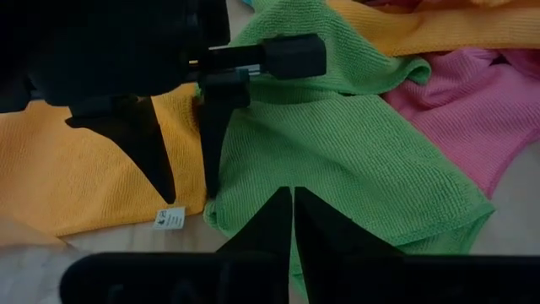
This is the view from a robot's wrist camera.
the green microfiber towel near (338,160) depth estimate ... 16.0cm
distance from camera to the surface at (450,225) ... 14.5cm
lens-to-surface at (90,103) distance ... 13.5cm
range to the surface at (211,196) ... 18.5cm
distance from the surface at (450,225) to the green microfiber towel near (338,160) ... 6.8cm
